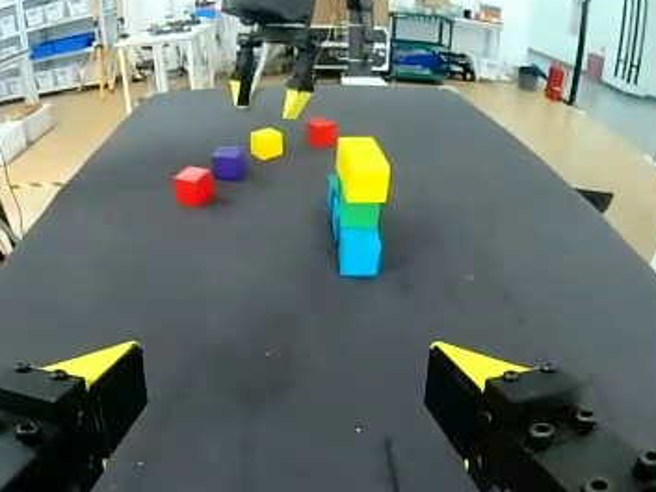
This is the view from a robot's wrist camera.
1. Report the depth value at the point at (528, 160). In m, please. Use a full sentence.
The z-distance from the camera to the point at (528, 160) is 0.523 m.
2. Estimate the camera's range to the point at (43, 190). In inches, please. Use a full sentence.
The distance from the camera to the point at (43, 190) is 75.1 in.
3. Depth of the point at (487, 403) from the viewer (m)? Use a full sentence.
The point at (487, 403) sits 0.073 m from the camera.
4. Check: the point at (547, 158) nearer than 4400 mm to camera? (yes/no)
Yes
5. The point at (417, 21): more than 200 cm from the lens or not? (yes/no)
Yes
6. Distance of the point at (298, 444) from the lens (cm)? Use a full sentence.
Measured from the camera, the point at (298, 444) is 20.2 cm away.
